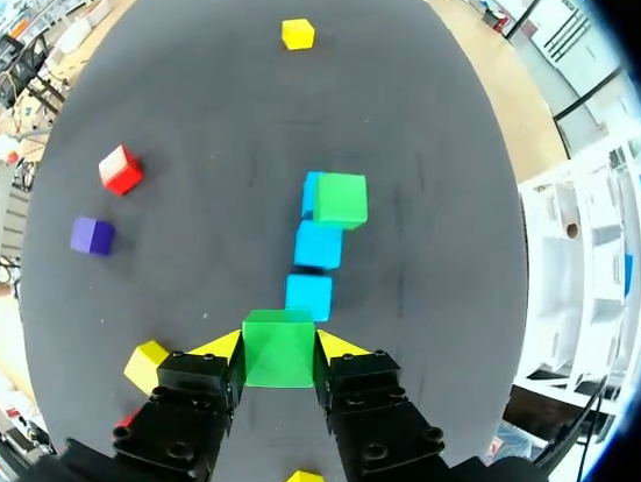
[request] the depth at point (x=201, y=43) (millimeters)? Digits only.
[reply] 215
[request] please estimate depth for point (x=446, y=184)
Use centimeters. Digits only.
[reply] 23.1
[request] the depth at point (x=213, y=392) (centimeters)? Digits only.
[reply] 5.8
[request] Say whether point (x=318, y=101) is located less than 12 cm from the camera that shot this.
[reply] no
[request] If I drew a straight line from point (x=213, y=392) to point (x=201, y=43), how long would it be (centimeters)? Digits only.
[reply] 36.3
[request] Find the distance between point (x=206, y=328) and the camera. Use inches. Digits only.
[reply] 6.9
